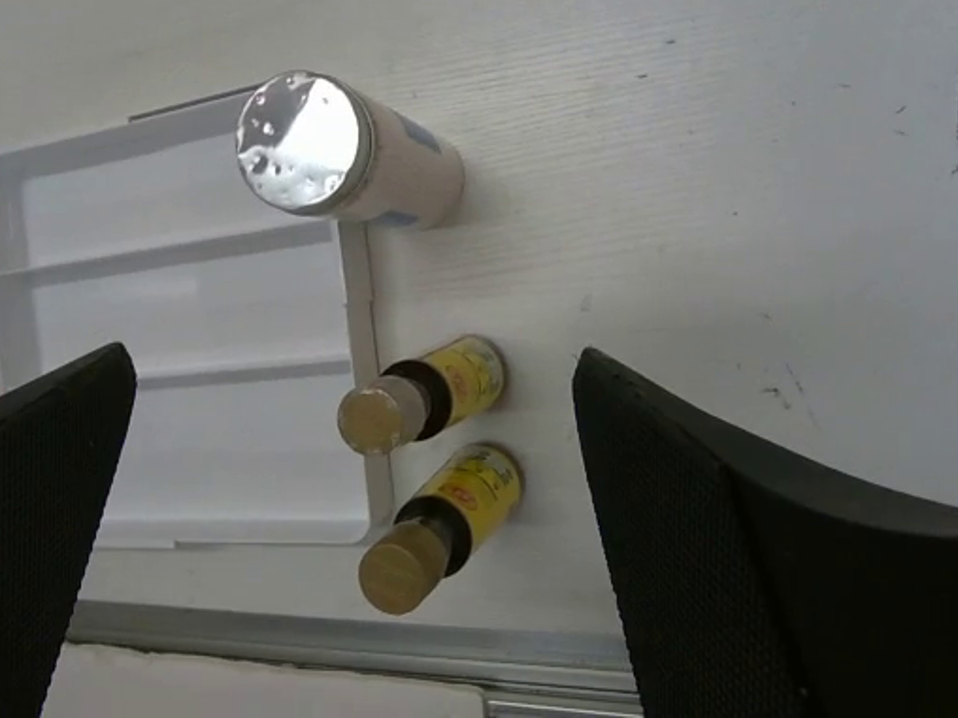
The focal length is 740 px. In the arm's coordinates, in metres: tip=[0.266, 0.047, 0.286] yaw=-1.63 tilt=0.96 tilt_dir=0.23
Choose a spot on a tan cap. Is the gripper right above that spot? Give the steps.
Tan cap: at (402, 568)
Going straight down, the gripper lands at: (562, 315)
Error right in the image ≈ -0.038 m
Error up in the image ≈ -0.091 m
Image right, in the arm's axes = (cos(yaw), sin(yaw)) = (cos(-1.63), sin(-1.63)) = (-0.059, -0.998)
Image up, in the arm's axes = (-sin(yaw), cos(yaw)) = (0.998, -0.059)
Move = error right × image right + error up × image up = -0.038 × (-0.059, -0.998) + (-0.091) × (0.998, -0.059) = (-0.089, 0.043) m
New position = tip + move = (0.266, 0.047) + (-0.089, 0.043) = (0.177, 0.090) m
Distance to move = √((-0.089)² + 0.043²) = 0.099 m
Lined up (within 0.02 m)? 0.099 ≥ 0.02, so no
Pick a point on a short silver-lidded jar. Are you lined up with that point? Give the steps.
Short silver-lidded jar: at (321, 151)
Going straight down, the gripper lands at: (562, 315)
Error right in the image ≈ -0.071 m
Error up in the image ≈ 0.069 m
Image right, in the arm's axes = (cos(yaw), sin(yaw)) = (cos(-1.63), sin(-1.63)) = (-0.059, -0.998)
Image up, in the arm's axes = (-sin(yaw), cos(yaw)) = (0.998, -0.059)
Move = error right × image right + error up × image up = -0.071 × (-0.059, -0.998) + 0.069 × (0.998, -0.059) = (0.073, 0.067) m
New position = tip + move = (0.266, 0.047) + (0.073, 0.067) = (0.339, 0.114) m
Distance to move = √(0.073² + 0.067²) = 0.099 m
Lined up (within 0.02 m)? 0.099 ≥ 0.02, so no
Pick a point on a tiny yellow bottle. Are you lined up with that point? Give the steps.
Tiny yellow bottle: at (423, 396)
Going straight down, the gripper lands at: (562, 315)
Error right in the image ≈ -0.038 m
Error up in the image ≈ -0.030 m
Image right, in the arm's axes = (cos(yaw), sin(yaw)) = (cos(-1.63), sin(-1.63)) = (-0.059, -0.998)
Image up, in the arm's axes = (-sin(yaw), cos(yaw)) = (0.998, -0.059)
Move = error right × image right + error up × image up = -0.038 × (-0.059, -0.998) + (-0.030) × (0.998, -0.059) = (-0.028, 0.040) m
New position = tip + move = (0.266, 0.047) + (-0.028, 0.040) = (0.238, 0.087) m
Distance to move = √((-0.028)² + 0.040²) = 0.049 m
Lined up (within 0.02 m)? 0.049 ≥ 0.02, so no
